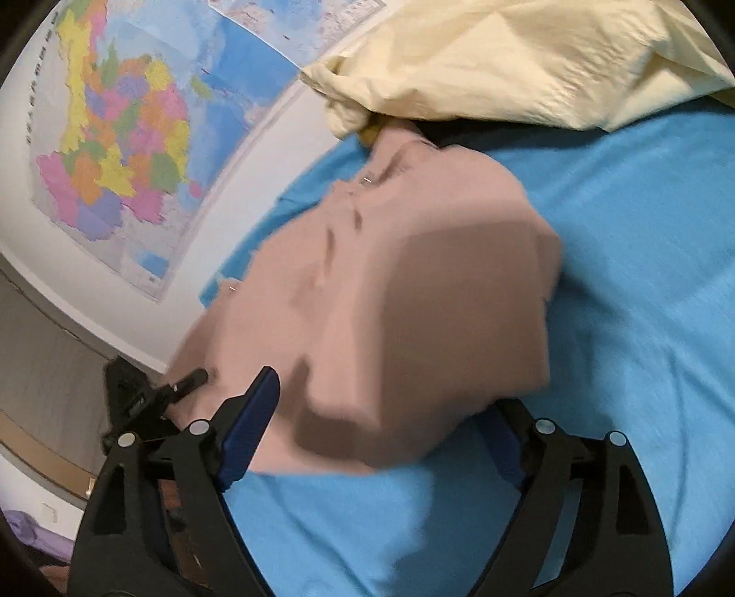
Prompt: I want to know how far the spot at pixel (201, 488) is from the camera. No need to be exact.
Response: Its depth is about 48 mm.

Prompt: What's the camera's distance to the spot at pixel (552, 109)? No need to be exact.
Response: The camera is 102 mm from the spot at pixel (552, 109).

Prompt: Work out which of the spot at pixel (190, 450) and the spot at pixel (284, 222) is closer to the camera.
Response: The spot at pixel (190, 450), by the look of it.

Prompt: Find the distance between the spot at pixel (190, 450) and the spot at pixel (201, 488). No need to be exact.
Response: They're about 16 mm apart.

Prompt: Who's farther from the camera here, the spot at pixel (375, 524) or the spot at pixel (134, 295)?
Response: I'd go with the spot at pixel (134, 295).

